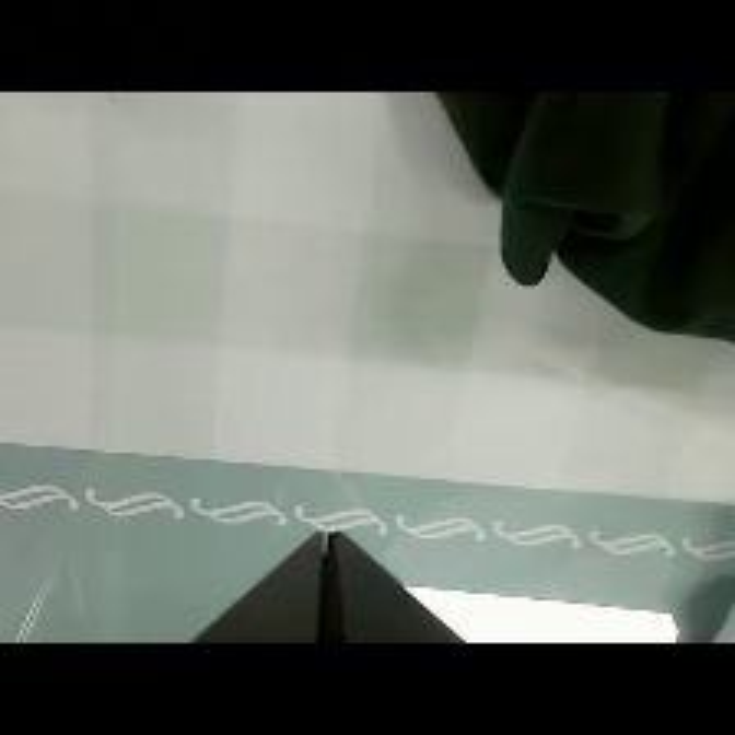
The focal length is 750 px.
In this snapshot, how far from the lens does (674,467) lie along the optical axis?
0.915 ft

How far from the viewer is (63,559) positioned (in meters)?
0.278

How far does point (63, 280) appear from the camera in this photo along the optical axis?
0.235 m

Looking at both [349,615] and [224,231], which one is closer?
[349,615]

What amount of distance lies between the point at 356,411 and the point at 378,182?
7.7 centimetres

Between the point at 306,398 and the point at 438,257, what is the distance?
0.064 metres

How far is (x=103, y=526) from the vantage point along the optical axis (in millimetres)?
274

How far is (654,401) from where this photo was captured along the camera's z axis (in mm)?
267

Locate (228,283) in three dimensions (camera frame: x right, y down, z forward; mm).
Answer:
(-29, -40, 239)

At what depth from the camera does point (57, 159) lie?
0.221 m

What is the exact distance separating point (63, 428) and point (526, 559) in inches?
7.02

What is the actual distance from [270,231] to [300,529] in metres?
0.111

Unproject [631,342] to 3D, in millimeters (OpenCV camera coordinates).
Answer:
(107, -22, 257)

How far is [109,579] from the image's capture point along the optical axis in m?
0.283

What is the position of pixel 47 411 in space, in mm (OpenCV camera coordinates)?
(-91, 1, 253)

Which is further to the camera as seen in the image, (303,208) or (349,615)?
(303,208)

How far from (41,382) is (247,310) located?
7.3 centimetres

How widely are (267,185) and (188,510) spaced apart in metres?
0.118

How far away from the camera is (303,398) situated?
10.11 inches

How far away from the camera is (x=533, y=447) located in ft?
0.889

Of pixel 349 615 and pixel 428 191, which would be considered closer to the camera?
pixel 349 615
